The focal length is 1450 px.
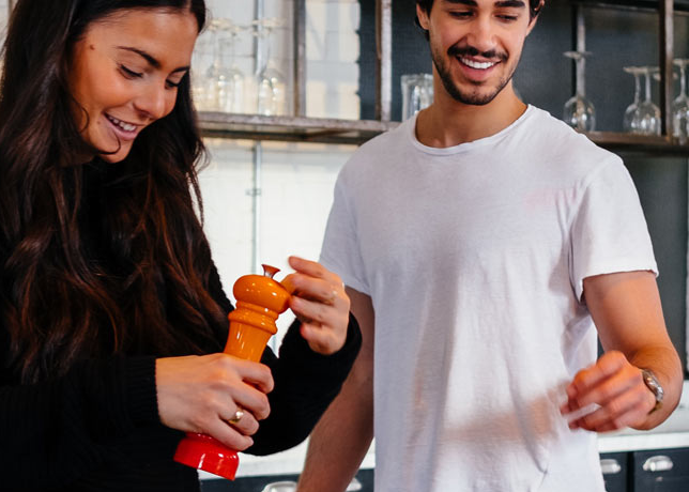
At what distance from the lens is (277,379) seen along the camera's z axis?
1999 mm

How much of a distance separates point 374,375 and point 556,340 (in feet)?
1.12

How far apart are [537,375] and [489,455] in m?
0.15

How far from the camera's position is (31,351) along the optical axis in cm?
180

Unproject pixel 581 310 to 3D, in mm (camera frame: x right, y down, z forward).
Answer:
(389, 106, 2362)

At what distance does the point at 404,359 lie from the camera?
2429mm

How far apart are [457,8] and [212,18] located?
149 cm

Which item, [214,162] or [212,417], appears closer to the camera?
[212,417]

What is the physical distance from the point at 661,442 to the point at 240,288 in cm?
281

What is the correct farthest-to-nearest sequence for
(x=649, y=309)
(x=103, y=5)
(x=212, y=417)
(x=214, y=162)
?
(x=214, y=162), (x=649, y=309), (x=103, y=5), (x=212, y=417)

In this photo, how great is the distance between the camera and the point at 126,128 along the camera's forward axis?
6.40ft

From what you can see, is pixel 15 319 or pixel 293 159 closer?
pixel 15 319

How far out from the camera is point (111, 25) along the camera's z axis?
75.0 inches

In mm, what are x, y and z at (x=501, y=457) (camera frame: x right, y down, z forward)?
(251, 339, 2306)

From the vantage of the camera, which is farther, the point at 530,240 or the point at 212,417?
the point at 530,240

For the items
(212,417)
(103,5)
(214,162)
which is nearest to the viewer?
(212,417)

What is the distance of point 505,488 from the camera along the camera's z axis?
90.1 inches

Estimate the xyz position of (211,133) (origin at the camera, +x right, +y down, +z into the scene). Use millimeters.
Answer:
(-373, -316, 4109)

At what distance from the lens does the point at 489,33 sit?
2419mm

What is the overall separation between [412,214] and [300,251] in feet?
6.37

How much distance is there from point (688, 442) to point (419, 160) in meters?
1.98

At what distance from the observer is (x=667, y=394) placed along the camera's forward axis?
2074 mm

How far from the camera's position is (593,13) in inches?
192
